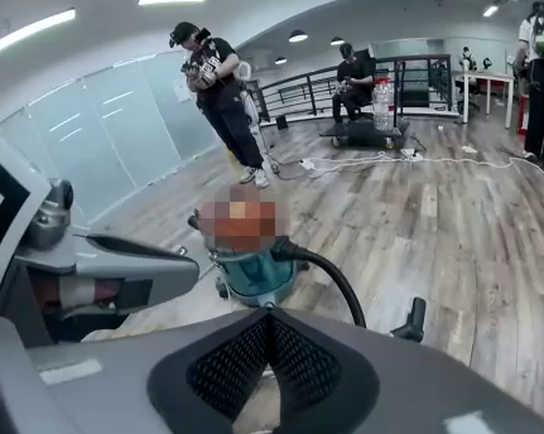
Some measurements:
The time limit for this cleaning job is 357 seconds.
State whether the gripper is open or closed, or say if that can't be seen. Can't tell from this view
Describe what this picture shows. A wide-angle view from a robot shows a canister vacuum cleaner on a wood-look floor in a bright room, with several people in the background.
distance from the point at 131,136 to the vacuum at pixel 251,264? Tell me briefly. Straight line: 395 cm.
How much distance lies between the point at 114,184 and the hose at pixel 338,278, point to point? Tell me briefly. Roughly 410 cm in a straight line.
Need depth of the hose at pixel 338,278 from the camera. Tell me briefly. It's 58 cm away.
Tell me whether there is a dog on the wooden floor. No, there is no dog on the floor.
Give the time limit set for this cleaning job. 357 seconds
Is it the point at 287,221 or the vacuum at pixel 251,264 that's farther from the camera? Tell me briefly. The point at 287,221.
